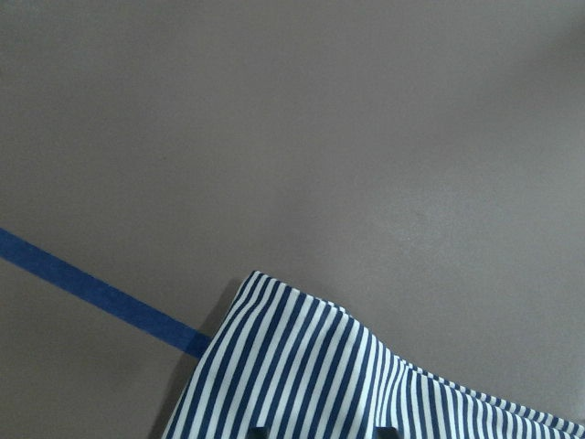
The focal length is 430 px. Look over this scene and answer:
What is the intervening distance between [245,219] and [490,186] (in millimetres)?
147

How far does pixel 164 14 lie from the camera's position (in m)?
0.22

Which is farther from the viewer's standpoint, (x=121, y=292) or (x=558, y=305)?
(x=558, y=305)

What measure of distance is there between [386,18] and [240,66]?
99mm

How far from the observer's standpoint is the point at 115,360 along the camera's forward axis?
0.571 feet

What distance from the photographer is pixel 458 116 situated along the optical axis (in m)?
0.25

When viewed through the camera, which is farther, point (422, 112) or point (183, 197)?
point (422, 112)

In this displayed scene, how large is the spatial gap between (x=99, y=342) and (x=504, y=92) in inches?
10.54

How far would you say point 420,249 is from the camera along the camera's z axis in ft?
0.74

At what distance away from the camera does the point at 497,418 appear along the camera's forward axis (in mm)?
209

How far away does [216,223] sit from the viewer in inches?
7.82

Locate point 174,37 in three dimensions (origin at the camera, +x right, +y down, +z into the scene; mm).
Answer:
(-60, -93, 214)

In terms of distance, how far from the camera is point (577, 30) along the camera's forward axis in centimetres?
30.3

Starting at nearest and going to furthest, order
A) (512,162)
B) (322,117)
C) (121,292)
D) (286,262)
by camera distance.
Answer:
(121,292) < (286,262) < (322,117) < (512,162)

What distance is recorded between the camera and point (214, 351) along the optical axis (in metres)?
0.18

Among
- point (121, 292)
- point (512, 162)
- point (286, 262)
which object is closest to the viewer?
point (121, 292)

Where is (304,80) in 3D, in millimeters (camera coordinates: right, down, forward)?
(6, -77, 230)

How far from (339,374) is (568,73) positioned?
26.1 centimetres

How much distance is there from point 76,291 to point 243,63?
0.447 feet

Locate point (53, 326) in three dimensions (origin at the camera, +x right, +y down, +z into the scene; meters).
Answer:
(-0.096, 0.042, 0.171)

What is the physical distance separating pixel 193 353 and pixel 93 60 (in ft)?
0.47

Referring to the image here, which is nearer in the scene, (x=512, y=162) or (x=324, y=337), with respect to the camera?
(x=324, y=337)

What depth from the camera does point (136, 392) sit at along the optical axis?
17.4 centimetres
